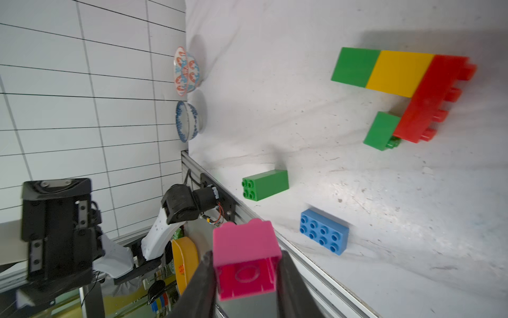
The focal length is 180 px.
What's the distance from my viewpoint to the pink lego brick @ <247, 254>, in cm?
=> 8.3 cm
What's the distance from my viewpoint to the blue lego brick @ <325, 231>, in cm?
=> 24.2 cm
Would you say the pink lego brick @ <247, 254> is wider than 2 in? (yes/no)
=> no
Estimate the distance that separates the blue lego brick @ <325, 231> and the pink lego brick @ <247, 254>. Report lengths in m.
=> 0.198 m
